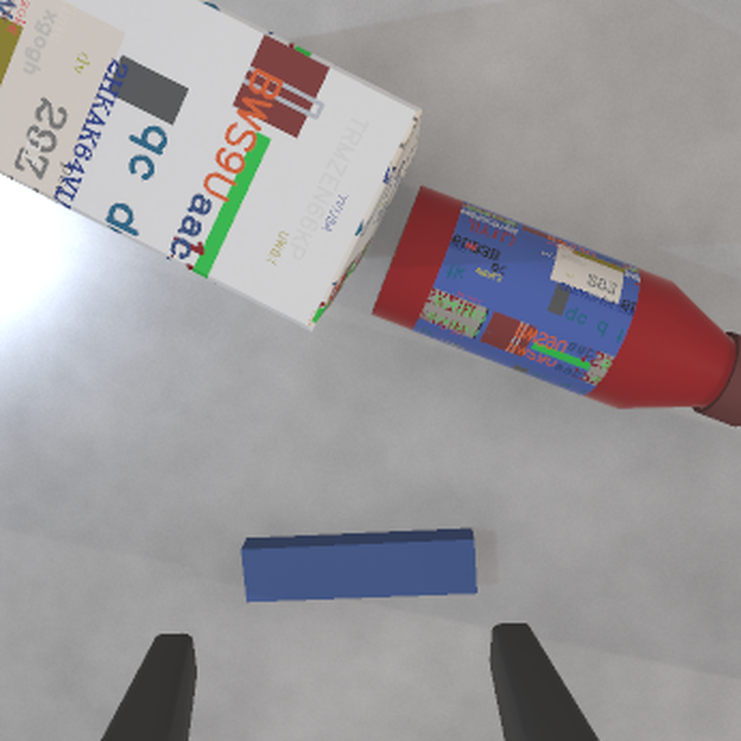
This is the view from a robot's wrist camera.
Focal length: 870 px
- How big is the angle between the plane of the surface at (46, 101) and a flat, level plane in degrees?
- 0 deg
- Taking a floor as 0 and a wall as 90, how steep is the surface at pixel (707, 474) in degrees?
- 0 deg
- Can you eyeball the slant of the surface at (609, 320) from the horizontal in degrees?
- 13 deg
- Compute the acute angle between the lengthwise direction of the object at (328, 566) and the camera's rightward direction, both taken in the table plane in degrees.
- 4 deg
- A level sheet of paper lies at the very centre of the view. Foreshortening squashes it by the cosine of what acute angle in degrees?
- 12 deg
